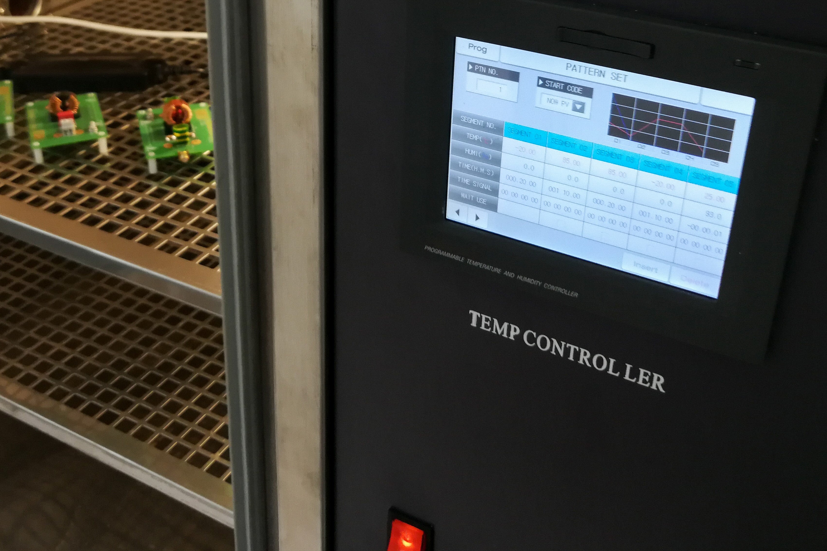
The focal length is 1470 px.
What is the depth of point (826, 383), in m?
0.774
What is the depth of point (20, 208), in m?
1.018
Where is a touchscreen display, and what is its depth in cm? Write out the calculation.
Position in the image: (596, 161)
Endpoints: (452, 113), (733, 209)
Span in pixels = √((733 - 452)² + (209 - 113)²) = 297 px
Actual span ≈ 15.9 cm
Distance = focal length × actual span / span in pixels = 1470 × 15.9 / 297 = 78.7 cm
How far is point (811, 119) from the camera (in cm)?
73.7
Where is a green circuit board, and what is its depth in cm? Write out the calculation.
Position in the image: (59, 139)
Endpoints: (27, 130), (104, 122)
Span in pixels = √((104 - 27)² + (130 - 122)²) = 77 px
Actual span ≈ 5.8 cm
Distance = focal length × actual span / span in pixels = 1470 × 5.8 / 77 = 110.7 cm
